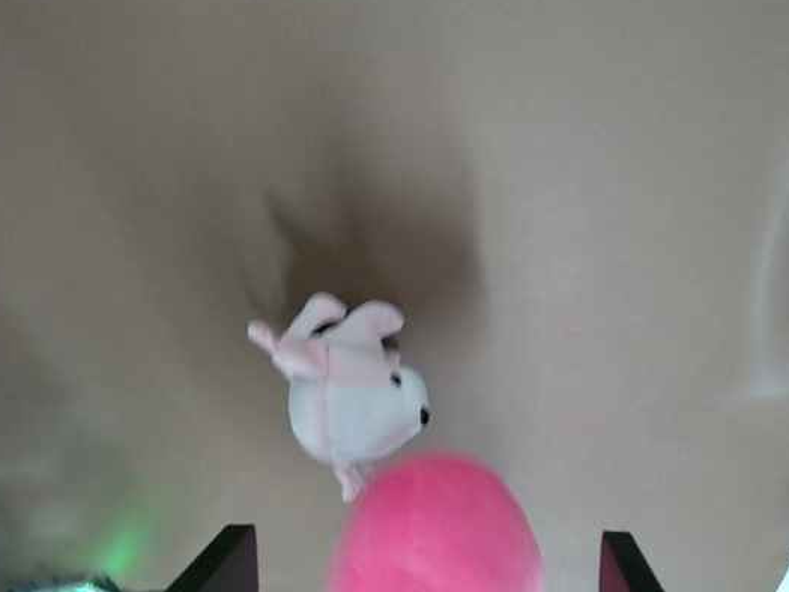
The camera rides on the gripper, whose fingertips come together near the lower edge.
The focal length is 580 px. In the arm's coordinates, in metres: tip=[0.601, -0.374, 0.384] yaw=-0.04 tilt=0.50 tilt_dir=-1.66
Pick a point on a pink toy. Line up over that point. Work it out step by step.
Pink toy: pixel (436, 583)
Where the gripper would land: (463, 171)
Offset right in the picture ≈ -0.010 m
Offset up in the picture ≈ -0.147 m
Picture right, in the arm's axes = (cos(yaw), sin(yaw)) = (cos(-0.04), sin(-0.04)) = (0.999, -0.040)
Picture up, in the arm's axes = (-sin(yaw), cos(yaw)) = (0.040, 0.999)
Move = offset right * picture right + offset up * picture up = -0.010 * (0.999, -0.040) + (-0.147) * (0.040, 0.999) = (-0.016, -0.146) m
Goal = tip + move = (0.601, -0.374) + (-0.016, -0.146) = (0.585, -0.520) m
Length of the move = sqrt((-0.016)^2 + (-0.146)^2) = 0.147 m
Already lined up (within 0.02 m)? 0.147 >= 0.02, so no
